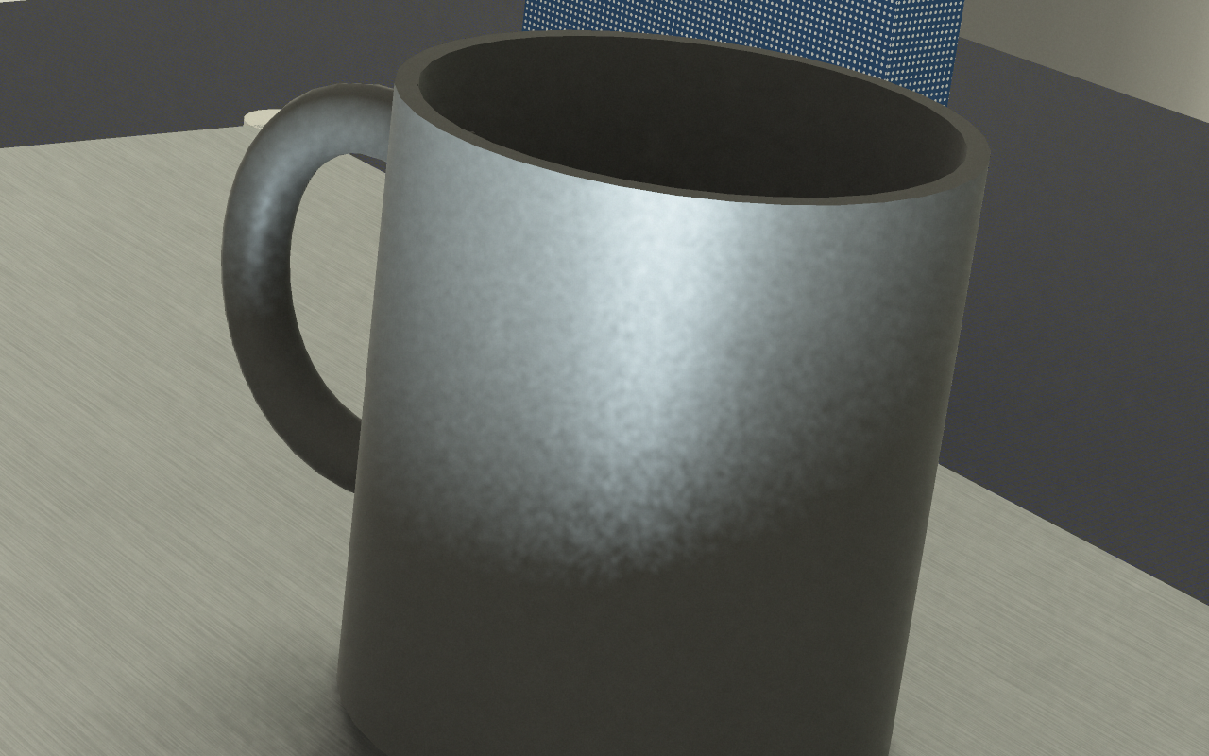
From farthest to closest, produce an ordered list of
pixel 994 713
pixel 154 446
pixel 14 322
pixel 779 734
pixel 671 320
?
pixel 14 322
pixel 154 446
pixel 994 713
pixel 779 734
pixel 671 320

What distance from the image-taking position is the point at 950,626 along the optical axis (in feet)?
1.50

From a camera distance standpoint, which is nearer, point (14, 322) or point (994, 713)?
point (994, 713)

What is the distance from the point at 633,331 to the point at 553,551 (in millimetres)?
31

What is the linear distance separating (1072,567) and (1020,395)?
4.00 meters

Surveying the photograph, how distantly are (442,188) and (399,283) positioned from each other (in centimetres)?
1.7

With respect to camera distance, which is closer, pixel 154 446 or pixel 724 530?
pixel 724 530

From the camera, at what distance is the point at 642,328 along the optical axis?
0.36 metres

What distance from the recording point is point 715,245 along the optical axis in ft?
1.18

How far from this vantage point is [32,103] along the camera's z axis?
17.176 ft

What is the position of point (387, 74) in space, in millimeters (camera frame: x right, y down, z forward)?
(-405, -568, 5687)

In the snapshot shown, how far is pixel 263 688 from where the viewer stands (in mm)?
412

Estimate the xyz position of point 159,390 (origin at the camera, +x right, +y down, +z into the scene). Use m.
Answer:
(-0.074, 0.002, 0.509)

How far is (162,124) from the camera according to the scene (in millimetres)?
5212

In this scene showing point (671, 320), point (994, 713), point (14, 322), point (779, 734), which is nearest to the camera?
point (671, 320)

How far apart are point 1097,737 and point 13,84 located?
5.06 m

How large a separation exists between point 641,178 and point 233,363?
118 millimetres

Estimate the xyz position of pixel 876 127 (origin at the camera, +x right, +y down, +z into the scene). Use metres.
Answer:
(0.037, -0.034, 0.417)

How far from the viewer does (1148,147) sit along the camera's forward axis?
5.84 metres

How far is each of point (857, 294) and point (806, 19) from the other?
11.773 feet

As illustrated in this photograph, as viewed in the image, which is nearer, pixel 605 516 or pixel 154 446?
pixel 605 516

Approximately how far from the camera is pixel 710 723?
38.1 centimetres

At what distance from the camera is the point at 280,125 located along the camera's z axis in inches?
16.80
